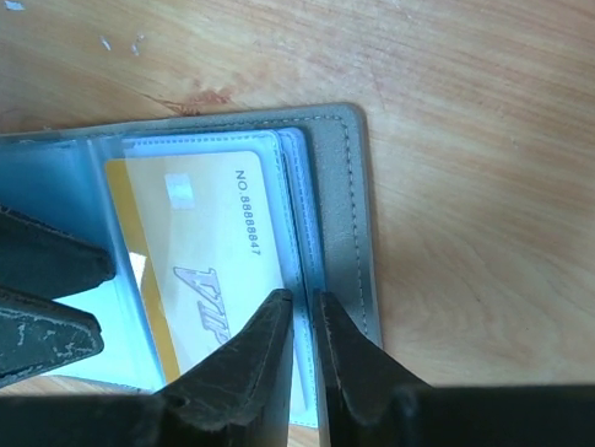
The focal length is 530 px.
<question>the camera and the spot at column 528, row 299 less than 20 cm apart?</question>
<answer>Yep</answer>
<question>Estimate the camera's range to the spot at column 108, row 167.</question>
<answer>16.1 cm</answer>
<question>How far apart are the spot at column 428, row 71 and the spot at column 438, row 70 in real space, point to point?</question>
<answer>0.2 cm</answer>
